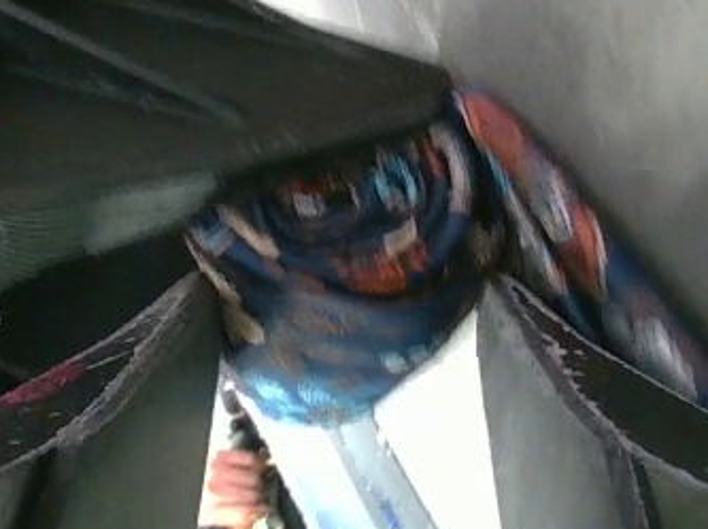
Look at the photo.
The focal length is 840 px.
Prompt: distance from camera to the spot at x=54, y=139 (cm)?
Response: 13.1 centimetres

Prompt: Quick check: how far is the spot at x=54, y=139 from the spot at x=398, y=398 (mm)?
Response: 193 millimetres

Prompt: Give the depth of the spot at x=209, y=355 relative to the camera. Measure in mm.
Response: 130 millimetres

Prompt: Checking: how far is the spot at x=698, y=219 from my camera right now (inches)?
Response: 4.0 inches

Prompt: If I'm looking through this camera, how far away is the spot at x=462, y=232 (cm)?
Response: 13.1 centimetres

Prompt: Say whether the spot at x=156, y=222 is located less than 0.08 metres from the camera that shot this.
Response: Nope

